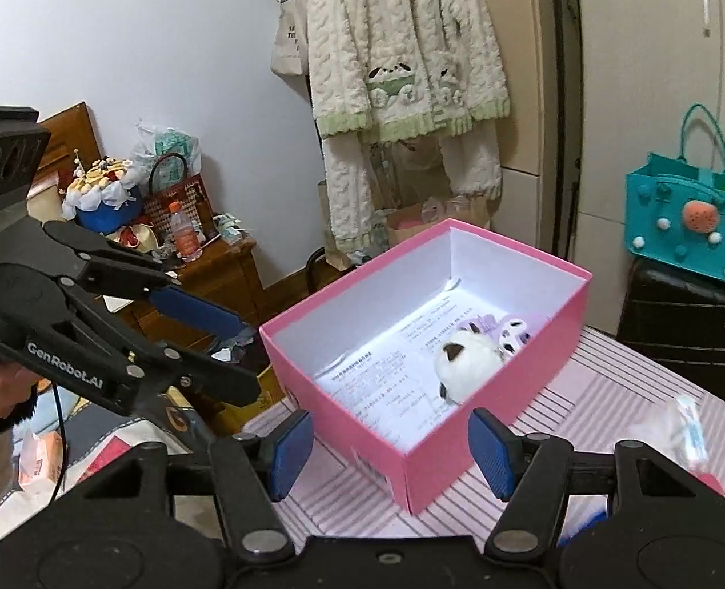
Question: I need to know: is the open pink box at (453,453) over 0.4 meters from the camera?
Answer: no

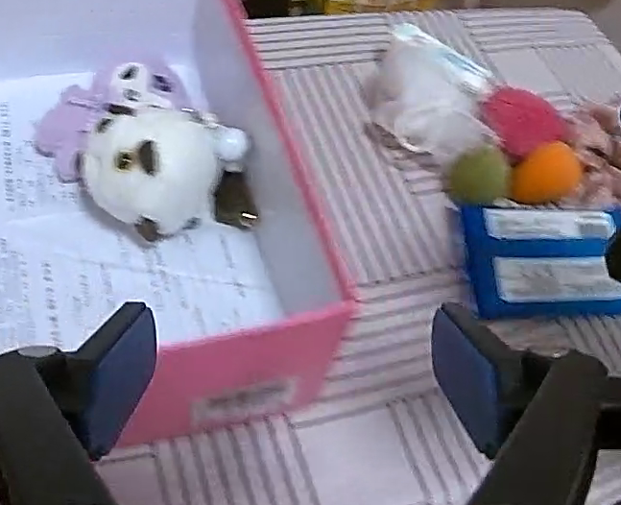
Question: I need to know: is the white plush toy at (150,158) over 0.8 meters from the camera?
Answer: no

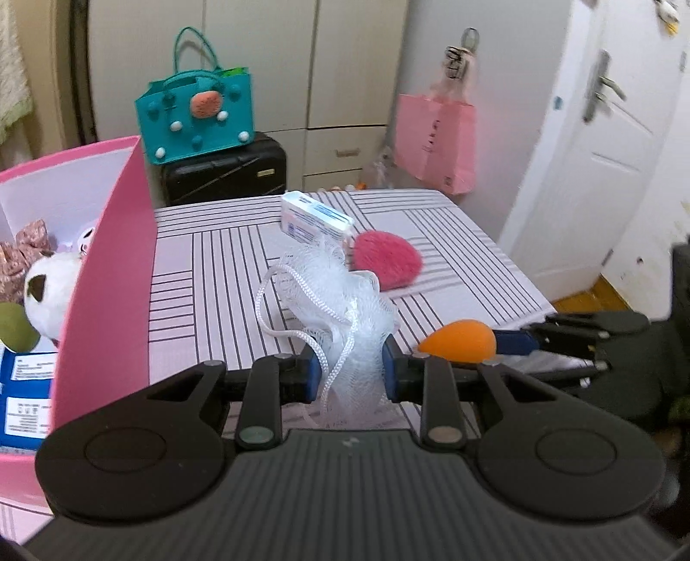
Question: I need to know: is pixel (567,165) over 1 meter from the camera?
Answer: no

